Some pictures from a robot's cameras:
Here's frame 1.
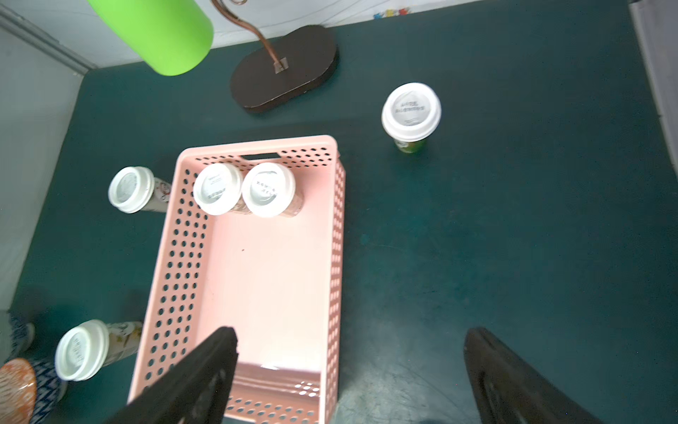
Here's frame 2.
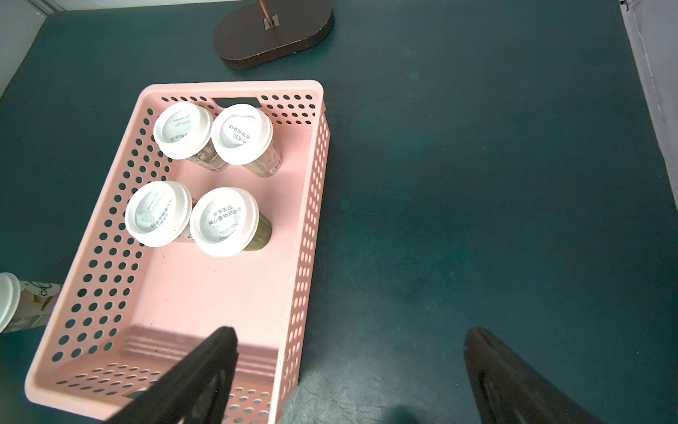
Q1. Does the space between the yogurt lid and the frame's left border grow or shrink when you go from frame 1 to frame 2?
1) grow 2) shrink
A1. 2)

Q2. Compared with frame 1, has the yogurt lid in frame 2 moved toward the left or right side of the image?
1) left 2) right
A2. 1)

